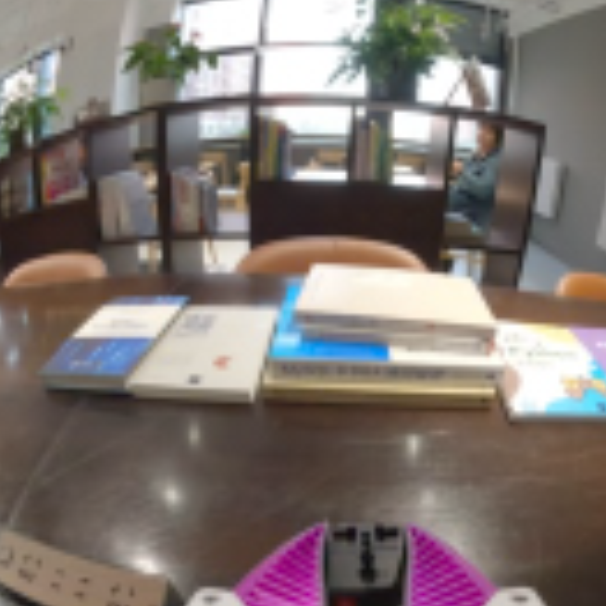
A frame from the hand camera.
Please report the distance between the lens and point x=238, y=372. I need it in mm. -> 478
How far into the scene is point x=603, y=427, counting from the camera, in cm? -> 38.3
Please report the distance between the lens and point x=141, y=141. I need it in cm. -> 563.3
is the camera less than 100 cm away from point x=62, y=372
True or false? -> true
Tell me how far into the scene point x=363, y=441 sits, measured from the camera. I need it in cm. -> 39.1
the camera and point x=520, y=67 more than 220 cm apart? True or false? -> true
